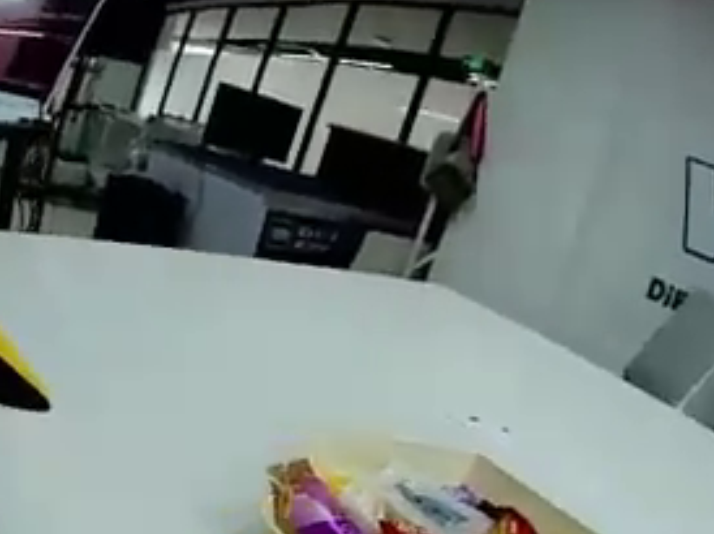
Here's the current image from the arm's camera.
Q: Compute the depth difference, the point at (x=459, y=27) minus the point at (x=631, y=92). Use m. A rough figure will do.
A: 1.3 m
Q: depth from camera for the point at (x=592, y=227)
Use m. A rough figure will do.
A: 2.6 m
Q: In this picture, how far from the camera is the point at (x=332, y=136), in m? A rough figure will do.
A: 4.0 m
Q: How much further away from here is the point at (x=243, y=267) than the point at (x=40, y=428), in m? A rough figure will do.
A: 0.5 m
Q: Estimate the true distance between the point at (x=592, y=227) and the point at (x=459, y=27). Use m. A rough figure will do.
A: 2.1 m
